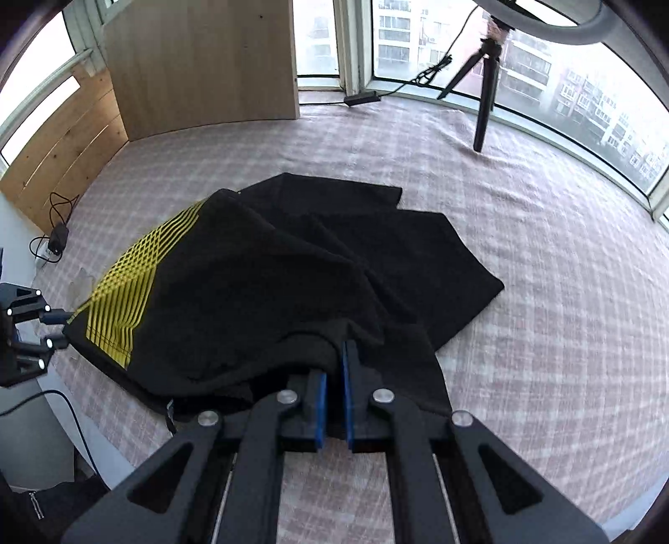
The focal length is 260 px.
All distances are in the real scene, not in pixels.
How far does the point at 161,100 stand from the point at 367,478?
735mm

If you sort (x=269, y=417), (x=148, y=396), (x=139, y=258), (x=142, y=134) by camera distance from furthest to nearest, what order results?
(x=142, y=134) > (x=139, y=258) > (x=148, y=396) > (x=269, y=417)

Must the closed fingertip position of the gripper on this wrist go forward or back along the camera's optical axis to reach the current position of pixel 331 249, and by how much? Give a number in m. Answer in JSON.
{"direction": "forward", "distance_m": 0.083}

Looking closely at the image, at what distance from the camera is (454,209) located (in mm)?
265

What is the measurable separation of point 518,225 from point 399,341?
8.62 inches

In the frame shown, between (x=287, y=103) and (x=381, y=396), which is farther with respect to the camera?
(x=287, y=103)

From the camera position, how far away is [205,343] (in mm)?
196

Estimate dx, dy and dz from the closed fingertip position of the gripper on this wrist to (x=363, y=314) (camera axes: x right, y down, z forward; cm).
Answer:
(2.0, -1.1, 5.6)

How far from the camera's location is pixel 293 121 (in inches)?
14.74

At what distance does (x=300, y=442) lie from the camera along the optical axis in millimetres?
64

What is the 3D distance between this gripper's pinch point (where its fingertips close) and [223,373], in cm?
10.5

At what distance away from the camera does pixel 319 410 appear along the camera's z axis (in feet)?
0.240

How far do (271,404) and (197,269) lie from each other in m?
0.197

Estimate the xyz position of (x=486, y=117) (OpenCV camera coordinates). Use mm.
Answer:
(222, -236, 272)

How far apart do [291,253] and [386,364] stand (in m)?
0.114

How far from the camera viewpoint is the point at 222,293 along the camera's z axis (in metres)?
0.213

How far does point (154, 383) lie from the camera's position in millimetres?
177

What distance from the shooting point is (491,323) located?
0.673ft

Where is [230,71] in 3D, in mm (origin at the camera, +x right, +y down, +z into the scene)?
(-185, -366, 316)

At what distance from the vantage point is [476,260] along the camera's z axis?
22.8cm

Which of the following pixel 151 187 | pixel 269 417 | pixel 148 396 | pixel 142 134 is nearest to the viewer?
pixel 269 417

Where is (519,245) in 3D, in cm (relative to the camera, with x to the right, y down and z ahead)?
(21.2, -3.8, 23.9)

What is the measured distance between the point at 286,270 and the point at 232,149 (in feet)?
0.928

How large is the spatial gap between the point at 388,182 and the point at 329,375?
0.255m

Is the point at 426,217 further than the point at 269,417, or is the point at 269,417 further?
the point at 426,217

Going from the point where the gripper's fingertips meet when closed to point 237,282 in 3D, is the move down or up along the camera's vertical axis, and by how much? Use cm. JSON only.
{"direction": "up", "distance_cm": 3.3}
